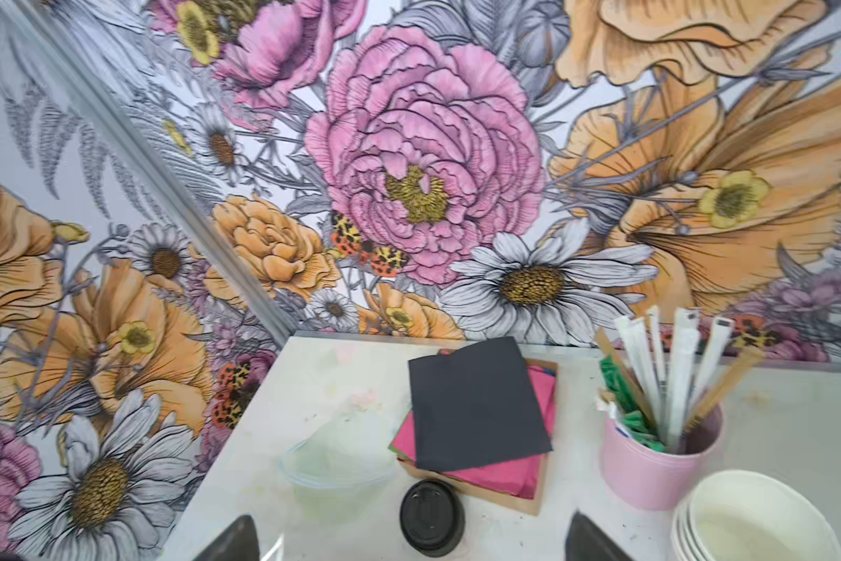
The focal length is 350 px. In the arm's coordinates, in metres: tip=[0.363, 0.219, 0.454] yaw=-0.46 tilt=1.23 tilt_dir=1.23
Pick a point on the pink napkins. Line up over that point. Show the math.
Pink napkins: pixel (495, 473)
Going straight down, the gripper lands: below the picture
Error right in the picture ≈ -0.015 m
Error up in the picture ≈ 0.169 m
Picture right, in the arm's axes = (cos(yaw), sin(yaw)) = (cos(-0.46), sin(-0.46)) = (0.896, -0.444)
Picture up, in the arm's axes = (-sin(yaw), cos(yaw)) = (0.444, 0.896)
Move = error right · picture right + error up · picture up = -0.015 · (0.896, -0.444) + 0.169 · (0.444, 0.896) = (0.062, 0.158) m
New position = tip + move = (0.363, 0.219) + (0.062, 0.158) = (0.425, 0.377) m
Length of the move = √(0.062² + 0.158²) = 0.170 m
Lined up to begin with (within 0.02 m)? 0.170 ≥ 0.02, so no
